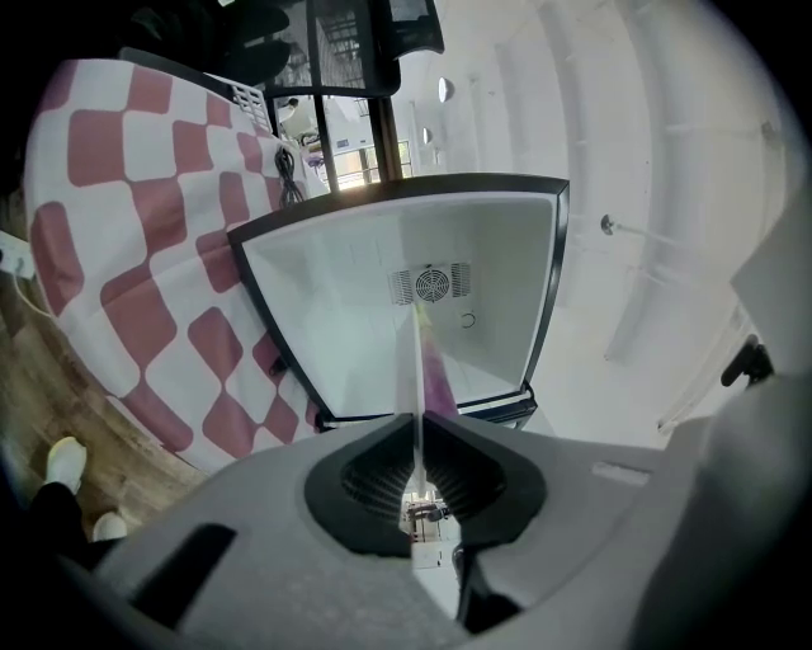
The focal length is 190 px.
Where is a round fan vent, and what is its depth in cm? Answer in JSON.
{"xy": [429, 281], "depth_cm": 47.9}
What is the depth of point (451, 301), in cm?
51.4
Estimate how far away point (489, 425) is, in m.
0.082
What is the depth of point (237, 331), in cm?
23.5
